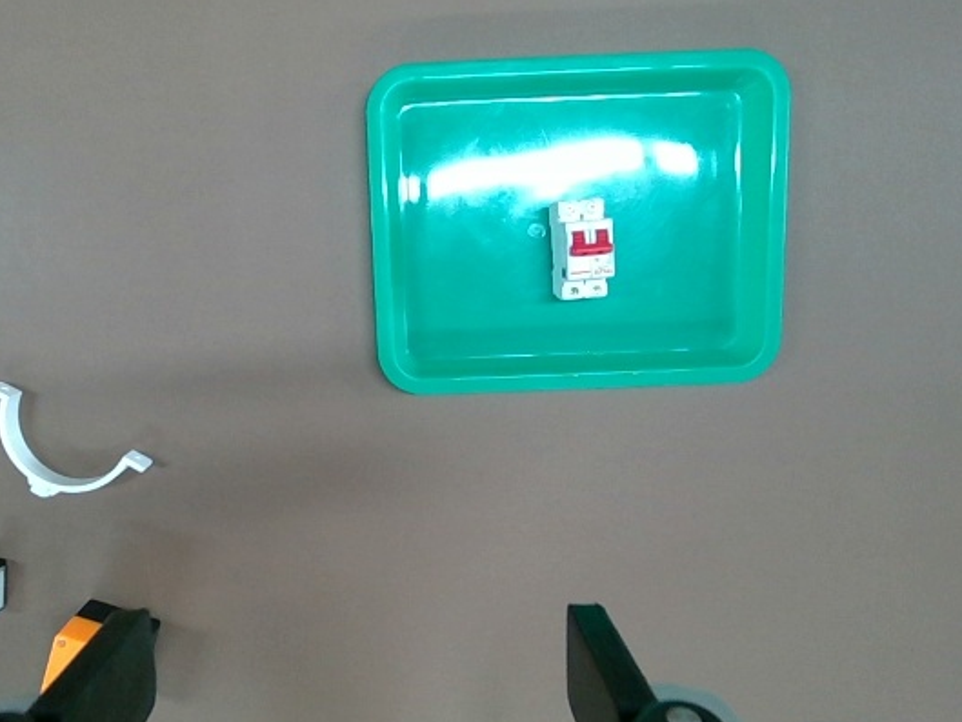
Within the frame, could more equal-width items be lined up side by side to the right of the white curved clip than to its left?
yes
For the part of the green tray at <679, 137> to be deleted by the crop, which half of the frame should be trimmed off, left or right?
right
